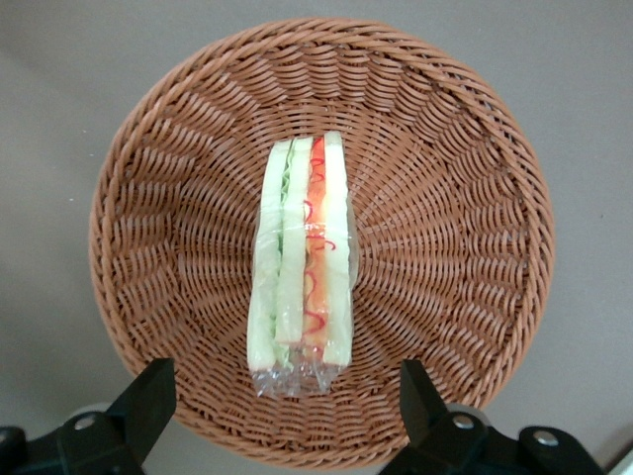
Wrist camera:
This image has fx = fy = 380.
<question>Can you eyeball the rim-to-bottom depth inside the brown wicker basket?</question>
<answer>0.044 meters</answer>
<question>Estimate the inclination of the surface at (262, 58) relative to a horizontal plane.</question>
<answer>63°</answer>
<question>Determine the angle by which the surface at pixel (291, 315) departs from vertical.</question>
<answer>45°</answer>
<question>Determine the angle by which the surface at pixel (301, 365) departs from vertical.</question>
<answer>85°</answer>
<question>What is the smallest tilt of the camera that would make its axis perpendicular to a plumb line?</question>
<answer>80°</answer>
